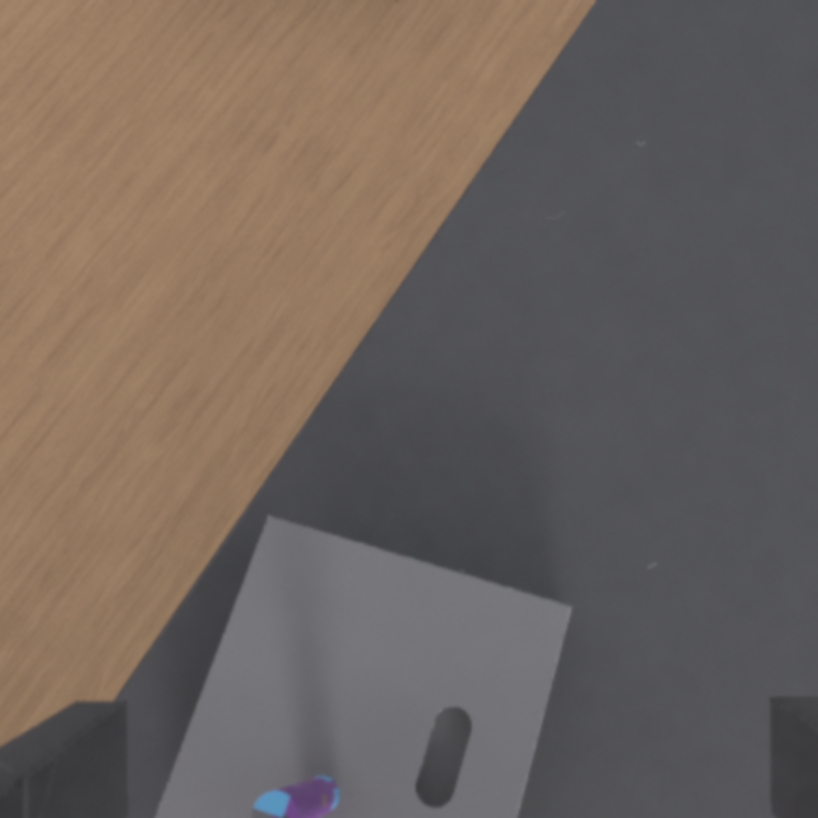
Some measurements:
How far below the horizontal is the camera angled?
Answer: ~69°
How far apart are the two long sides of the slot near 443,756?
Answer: ~0.4 inches
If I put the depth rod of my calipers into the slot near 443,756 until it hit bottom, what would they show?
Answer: ~0.3 inches
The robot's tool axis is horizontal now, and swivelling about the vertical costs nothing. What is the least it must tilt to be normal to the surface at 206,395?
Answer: ~90°
